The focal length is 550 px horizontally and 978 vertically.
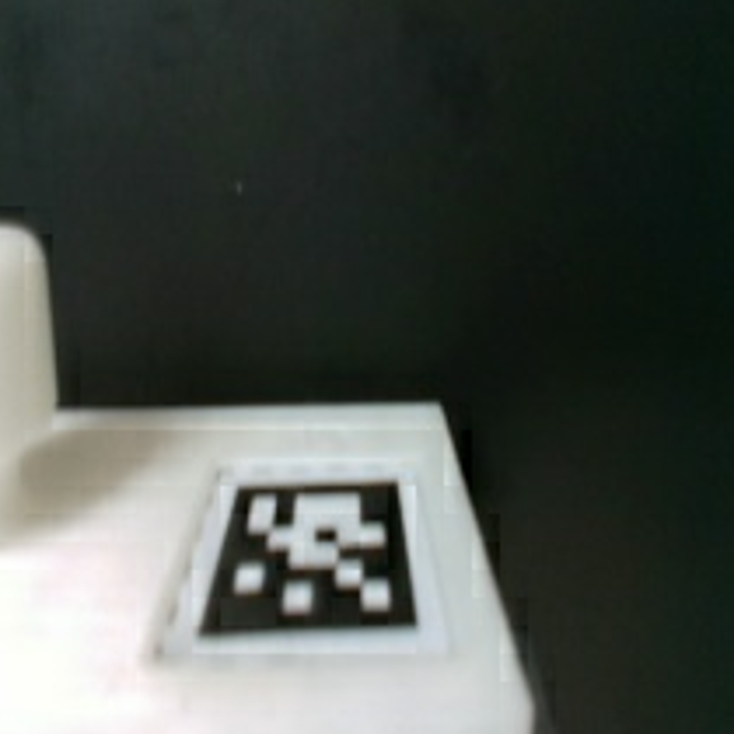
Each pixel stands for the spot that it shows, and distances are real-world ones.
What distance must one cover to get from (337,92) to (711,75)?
57mm

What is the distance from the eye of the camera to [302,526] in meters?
0.06

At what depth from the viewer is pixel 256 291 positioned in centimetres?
9.1

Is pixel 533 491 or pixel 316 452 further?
pixel 533 491

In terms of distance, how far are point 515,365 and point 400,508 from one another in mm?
36

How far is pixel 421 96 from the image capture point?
8.6cm

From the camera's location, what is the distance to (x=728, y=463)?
93 millimetres

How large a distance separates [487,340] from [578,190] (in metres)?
0.02

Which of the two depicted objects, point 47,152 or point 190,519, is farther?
point 47,152

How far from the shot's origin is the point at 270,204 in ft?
0.29

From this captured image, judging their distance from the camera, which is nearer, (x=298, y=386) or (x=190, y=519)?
(x=190, y=519)

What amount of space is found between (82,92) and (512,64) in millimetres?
67

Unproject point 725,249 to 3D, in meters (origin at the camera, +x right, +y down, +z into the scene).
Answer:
(0.057, -0.010, 0.088)

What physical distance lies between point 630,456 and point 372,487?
0.05 metres

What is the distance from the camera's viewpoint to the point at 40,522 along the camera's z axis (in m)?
0.06

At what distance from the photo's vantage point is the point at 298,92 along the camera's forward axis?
0.282ft

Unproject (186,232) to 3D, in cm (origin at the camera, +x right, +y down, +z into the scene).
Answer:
(-2.9, -1.2, 8.9)

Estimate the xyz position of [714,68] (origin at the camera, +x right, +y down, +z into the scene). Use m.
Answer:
(0.053, -0.026, 0.084)

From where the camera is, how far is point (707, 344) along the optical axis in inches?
3.57

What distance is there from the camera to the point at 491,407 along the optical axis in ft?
0.30

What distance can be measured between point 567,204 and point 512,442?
2.4 cm
